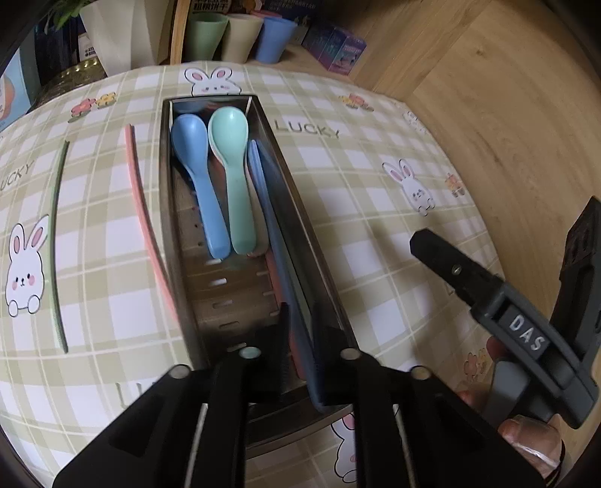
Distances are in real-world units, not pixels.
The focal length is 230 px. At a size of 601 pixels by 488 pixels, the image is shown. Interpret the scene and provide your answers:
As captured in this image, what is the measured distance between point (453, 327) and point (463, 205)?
253mm

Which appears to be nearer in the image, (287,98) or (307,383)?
(307,383)

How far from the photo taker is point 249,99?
7.61 inches

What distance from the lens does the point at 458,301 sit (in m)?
0.243

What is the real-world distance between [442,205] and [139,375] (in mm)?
422

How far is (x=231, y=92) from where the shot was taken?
0.812 feet

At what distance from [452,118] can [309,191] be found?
44.5 cm

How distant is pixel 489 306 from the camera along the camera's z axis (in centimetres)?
6.3

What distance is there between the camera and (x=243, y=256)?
0.171 metres

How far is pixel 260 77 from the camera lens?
28.5 cm

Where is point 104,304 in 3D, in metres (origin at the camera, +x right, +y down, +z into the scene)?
(-0.138, 0.039, 0.118)

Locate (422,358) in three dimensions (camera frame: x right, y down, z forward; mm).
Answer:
(125, 110, 191)

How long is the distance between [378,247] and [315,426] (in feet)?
0.559

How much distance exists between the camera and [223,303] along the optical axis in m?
0.153

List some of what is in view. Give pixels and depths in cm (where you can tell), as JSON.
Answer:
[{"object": "green-checked rabbit-print tablecloth", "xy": [357, 210], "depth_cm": 23.0}, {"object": "dark blue chopstick", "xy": [268, 210], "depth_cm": 16.9}, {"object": "mint-green plastic spoon", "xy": [235, 176], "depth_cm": 15.7}, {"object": "blue plastic spoon", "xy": [198, 180], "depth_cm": 16.1}, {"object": "sage-green chopstick", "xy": [52, 240]}, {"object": "long stainless-steel utensil tray", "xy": [326, 285], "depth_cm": 14.2}]

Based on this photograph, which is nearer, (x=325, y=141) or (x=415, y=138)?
(x=325, y=141)

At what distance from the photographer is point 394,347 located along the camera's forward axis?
18.3 centimetres

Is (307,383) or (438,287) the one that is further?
(438,287)
